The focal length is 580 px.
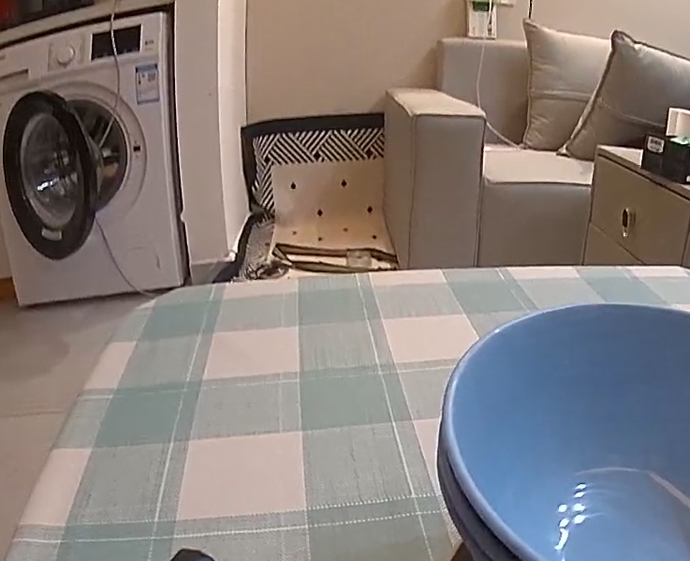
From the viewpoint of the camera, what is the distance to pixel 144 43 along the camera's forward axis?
4.764 feet

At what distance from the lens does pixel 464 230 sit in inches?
58.53

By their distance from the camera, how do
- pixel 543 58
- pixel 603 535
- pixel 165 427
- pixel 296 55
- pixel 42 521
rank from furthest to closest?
pixel 296 55 > pixel 543 58 > pixel 165 427 > pixel 42 521 > pixel 603 535

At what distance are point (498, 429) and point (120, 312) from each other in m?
1.63

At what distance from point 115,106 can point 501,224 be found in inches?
44.49

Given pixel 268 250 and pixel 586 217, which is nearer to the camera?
pixel 586 217

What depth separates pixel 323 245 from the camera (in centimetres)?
201.4

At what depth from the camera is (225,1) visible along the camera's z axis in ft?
5.10

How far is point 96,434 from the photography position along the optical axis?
37.2 centimetres

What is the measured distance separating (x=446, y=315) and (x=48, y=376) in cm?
122.2

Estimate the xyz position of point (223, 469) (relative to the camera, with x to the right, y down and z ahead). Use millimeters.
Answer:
(-78, 112, 334)

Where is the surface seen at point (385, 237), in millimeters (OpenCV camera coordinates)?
(142, -156, 2074)

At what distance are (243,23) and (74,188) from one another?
0.84 m

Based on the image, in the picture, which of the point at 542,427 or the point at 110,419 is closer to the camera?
the point at 542,427

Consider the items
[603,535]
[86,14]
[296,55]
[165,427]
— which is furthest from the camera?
[296,55]

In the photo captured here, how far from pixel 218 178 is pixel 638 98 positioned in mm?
1261

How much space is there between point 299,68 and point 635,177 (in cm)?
137.0

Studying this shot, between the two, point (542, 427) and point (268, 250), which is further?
point (268, 250)

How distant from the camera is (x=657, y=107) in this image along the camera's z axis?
4.989ft

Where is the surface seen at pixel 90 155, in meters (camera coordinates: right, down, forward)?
(-0.652, -0.332, 1.340)

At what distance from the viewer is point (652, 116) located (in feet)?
5.02

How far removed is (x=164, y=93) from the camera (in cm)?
151.9

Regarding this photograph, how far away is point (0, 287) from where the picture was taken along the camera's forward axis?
1801 millimetres
